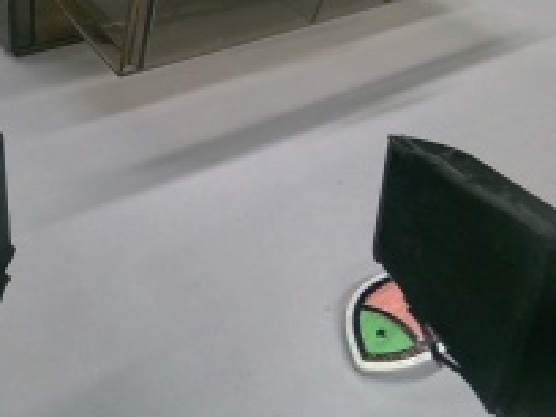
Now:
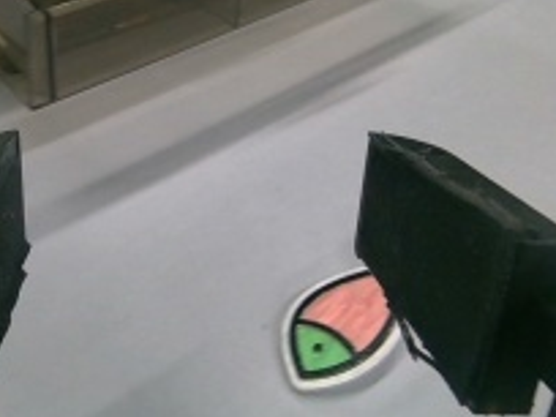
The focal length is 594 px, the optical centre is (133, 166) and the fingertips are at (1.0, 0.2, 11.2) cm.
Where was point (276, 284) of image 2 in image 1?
[340, 270]
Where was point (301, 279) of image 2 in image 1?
[365, 268]
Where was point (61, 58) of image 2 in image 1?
[154, 30]
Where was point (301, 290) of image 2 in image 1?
[365, 278]
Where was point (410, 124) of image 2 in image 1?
[465, 137]
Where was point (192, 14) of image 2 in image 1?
[271, 6]
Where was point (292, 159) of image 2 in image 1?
[353, 156]
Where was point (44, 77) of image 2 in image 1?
[139, 45]
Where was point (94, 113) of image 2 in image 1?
[160, 91]
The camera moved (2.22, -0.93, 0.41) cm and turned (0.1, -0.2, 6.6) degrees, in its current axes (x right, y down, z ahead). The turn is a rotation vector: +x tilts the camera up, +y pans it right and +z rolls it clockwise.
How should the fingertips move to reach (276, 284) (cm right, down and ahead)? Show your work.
Same point in image 1: (340, 270)
Lens distortion: small
Corrected for the turn = (340, 270) rotated by (-0.1, 0.2, -6.6) degrees = (353, 247)
Shift in x = 353 - 276 = 77 px
Pixels from centre = 353 - 133 = 220 px
Depth = (focal length · move right - pixels from centre · move ahead) / shift = (594 · 2.22 - 220 · 0.41) / 77 = (1318.68 - 90.2) / 77 = 1228.48 / 77 = 16.0 cm
Right of the camera = (x - centre x) · depth / focal length = (276 - 133) · 16.0 / 594 = 3.9 cm
Down from the camera = (y - centre y) · depth / focal length = (284 - 166) · 16.0 / 594 = 3.2 cm
From the fingertips = (right, down, depth) - fingertips = (3.9, 3.2, 16.0) - (1.0, 0.2, 11.2) = (2.9, 3.0, 4.8) cm
Between the fingers? no
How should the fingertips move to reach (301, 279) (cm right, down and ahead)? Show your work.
Same point in image 1: (365, 268)
Lens distortion: small
Corrected for the turn = (365, 268) rotated by (-0.1, 0.2, -6.6) degrees = (378, 242)
Shift in x = 378 - 301 = 77 px
Pixels from centre = 378 - 133 = 245 px
Depth = (focal length · move right - pixels from centre · move ahead) / shift = (594 · 2.22 - 245 · 0.41) / 77 = (1318.68 - 100.45) / 77 = 1218.23 / 77 = 15.8 cm
Right of the camera = (x - centre x) · depth / focal length = (301 - 133) · 15.8 / 594 = 4.5 cm
Down from the camera = (y - centre y) · depth / focal length = (279 - 166) · 15.8 / 594 = 3.0 cm
From the fingertips = (right, down, depth) - fingertips = (4.5, 3.0, 15.8) - (1.0, 0.2, 11.2) = (3.5, 2.8, 4.6) cm
Between the fingers? no
